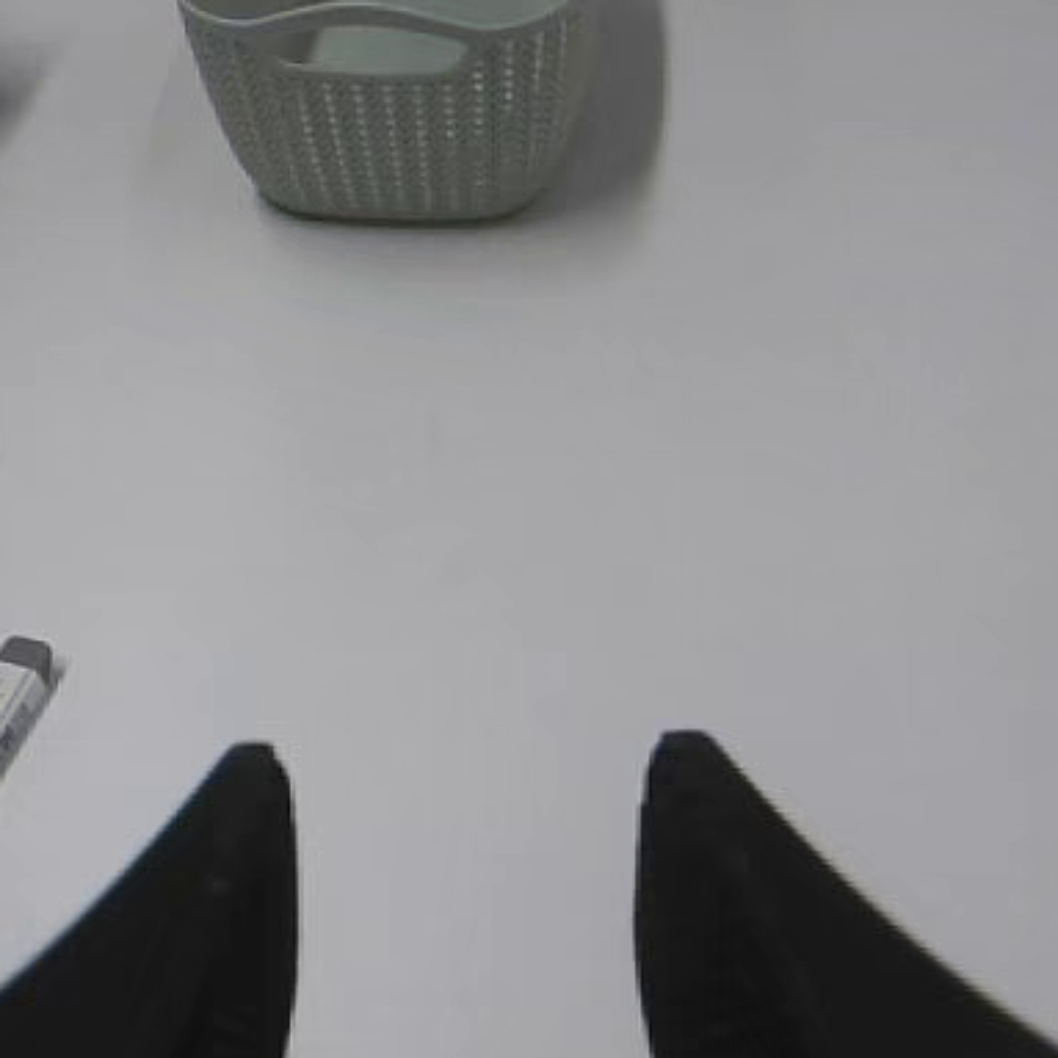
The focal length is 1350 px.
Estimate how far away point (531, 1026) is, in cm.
33.1
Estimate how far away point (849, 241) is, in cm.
50.3
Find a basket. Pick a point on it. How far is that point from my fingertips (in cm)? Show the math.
Where the fingertips would meet: at (471, 841), depth ≈ 12.1 cm
Basket: at (388, 81), depth ≈ 46.5 cm
Ahead = object depth - fingertip depth = 46.5 - 12.1 = 34.4 cm
Right of the fingertips ≈ -3.2 cm
Down from the fingertips ≈ -18.8 cm
Total distance = sqrt(ahead^2 + right^2 + down^2) = sqrt(34.4^2 + (-3.2)^2 + (-18.8)^2) = 39.3 cm
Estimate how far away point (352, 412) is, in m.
0.46
